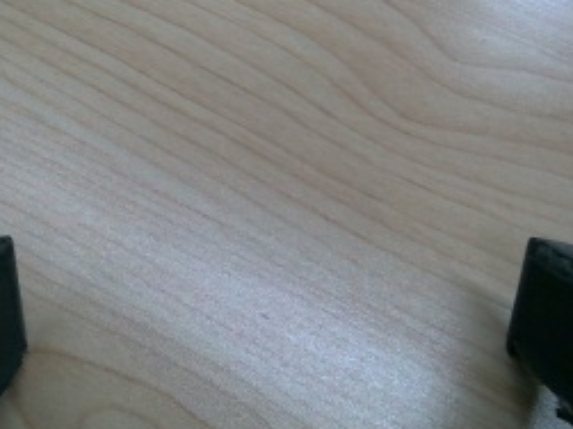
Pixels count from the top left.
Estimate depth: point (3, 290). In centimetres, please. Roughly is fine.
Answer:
Point (3, 290) sits about 7 cm away.
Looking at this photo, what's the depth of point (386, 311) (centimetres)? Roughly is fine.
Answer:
It's 10 cm away.
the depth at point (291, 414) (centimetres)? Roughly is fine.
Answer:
The depth is 9 cm.
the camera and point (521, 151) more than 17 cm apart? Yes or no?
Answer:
no
